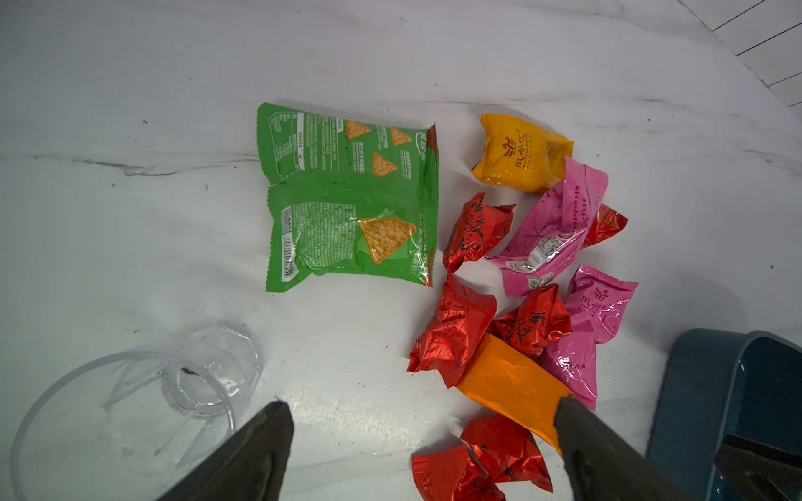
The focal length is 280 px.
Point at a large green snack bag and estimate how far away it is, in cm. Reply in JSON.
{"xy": [352, 174], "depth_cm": 20.1}
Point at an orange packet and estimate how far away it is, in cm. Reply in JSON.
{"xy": [527, 152], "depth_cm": 25.0}
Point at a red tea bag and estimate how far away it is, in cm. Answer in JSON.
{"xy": [483, 225], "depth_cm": 22.6}
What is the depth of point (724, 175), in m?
0.38
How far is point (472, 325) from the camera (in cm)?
23.7
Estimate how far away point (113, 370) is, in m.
0.20
